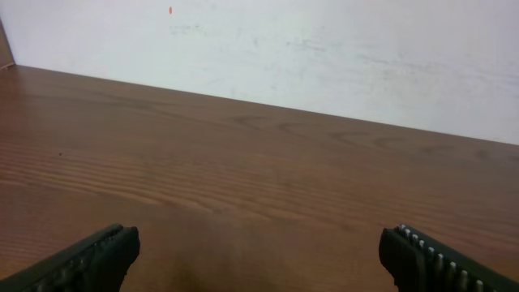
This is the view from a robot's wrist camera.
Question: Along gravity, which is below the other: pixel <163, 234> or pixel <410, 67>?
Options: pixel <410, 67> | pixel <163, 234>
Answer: pixel <163, 234>

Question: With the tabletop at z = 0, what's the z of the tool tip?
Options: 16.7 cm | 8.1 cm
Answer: 16.7 cm

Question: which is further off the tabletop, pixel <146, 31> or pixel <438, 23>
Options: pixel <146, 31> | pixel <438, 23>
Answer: pixel <438, 23>

